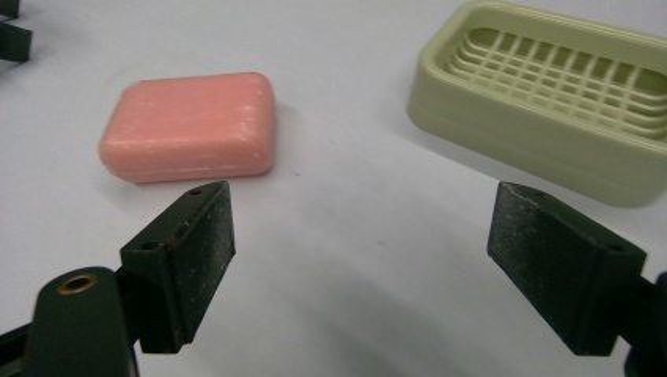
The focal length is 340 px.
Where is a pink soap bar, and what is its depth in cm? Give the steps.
Position in the image: (191, 126)
Opposite edges: (103, 135), (272, 122)
Apparent size = √((272 − 103)² + (135 − 122)²) = 169 px
Actual size ≈ 7.6 cm
Depth = focal length × actual size ÷ apparent size = 340 × 7.6 ÷ 169 = 15.3 cm
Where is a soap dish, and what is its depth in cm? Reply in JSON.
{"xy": [540, 84], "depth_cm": 17.7}
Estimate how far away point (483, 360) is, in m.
0.12
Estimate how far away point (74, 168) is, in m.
0.18
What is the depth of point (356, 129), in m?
0.19
